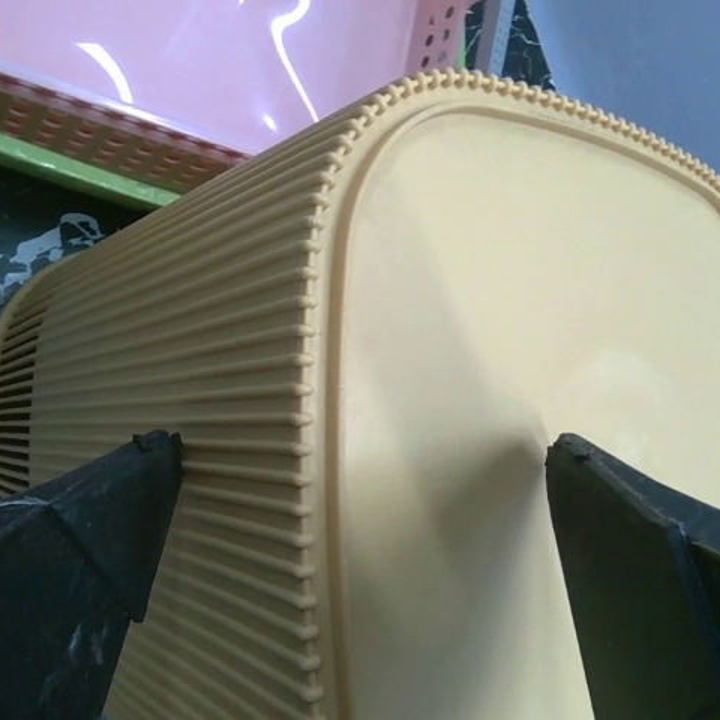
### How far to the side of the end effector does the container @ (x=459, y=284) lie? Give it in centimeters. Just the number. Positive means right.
2.2

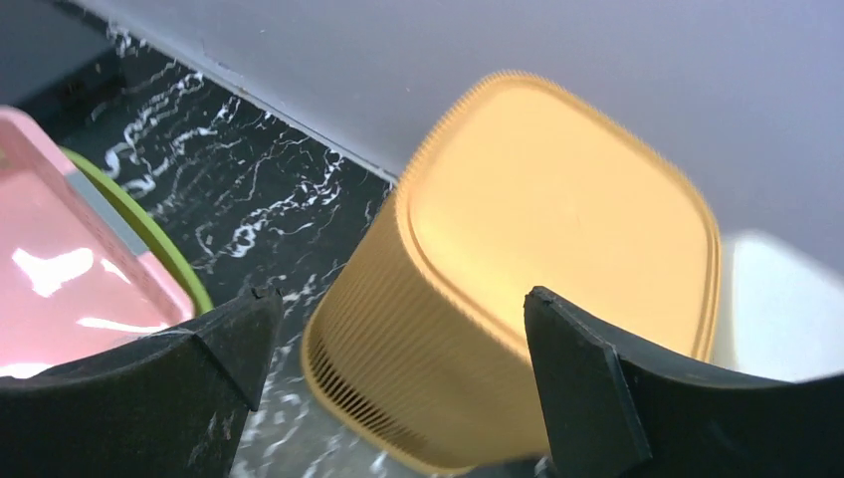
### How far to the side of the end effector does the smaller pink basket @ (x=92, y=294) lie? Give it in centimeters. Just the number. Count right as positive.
-28.1

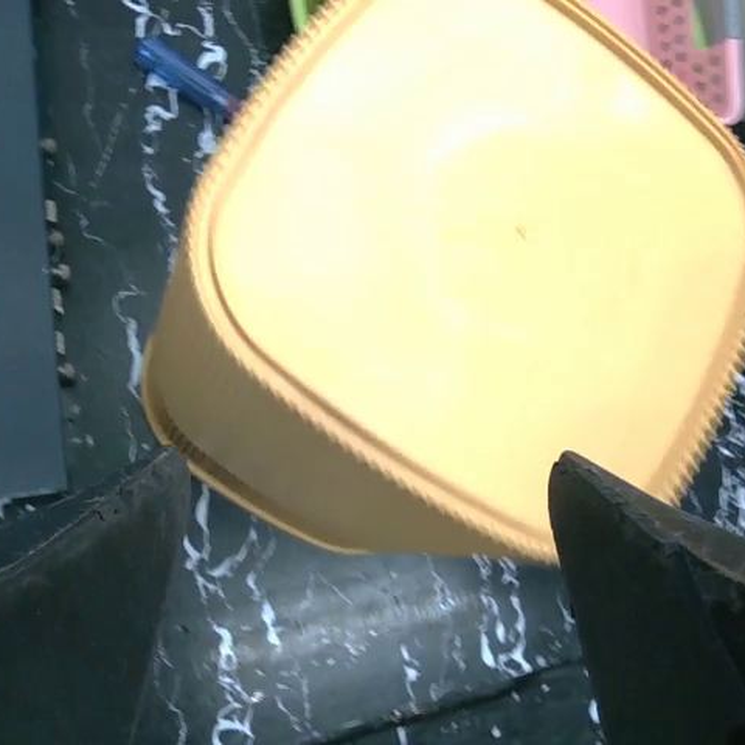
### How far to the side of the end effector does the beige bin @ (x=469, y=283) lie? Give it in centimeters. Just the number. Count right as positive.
3.4

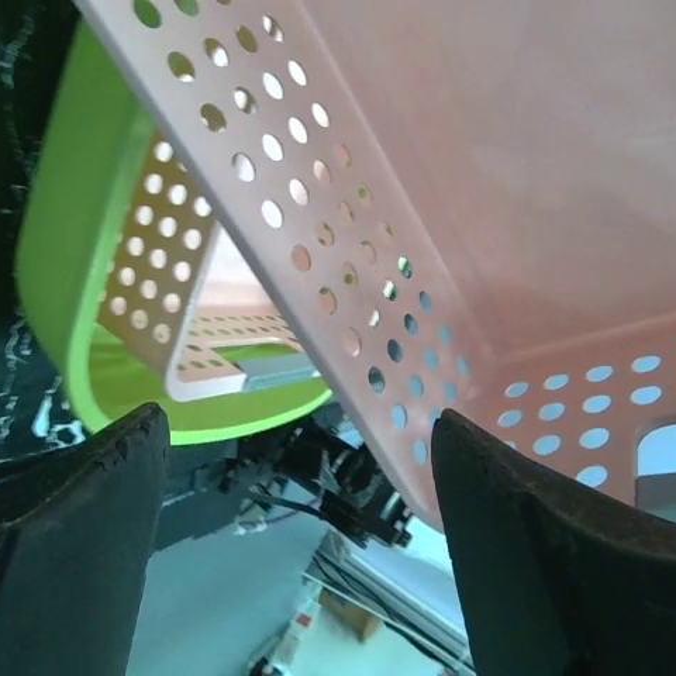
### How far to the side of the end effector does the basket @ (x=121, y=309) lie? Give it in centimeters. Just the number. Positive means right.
-8.5

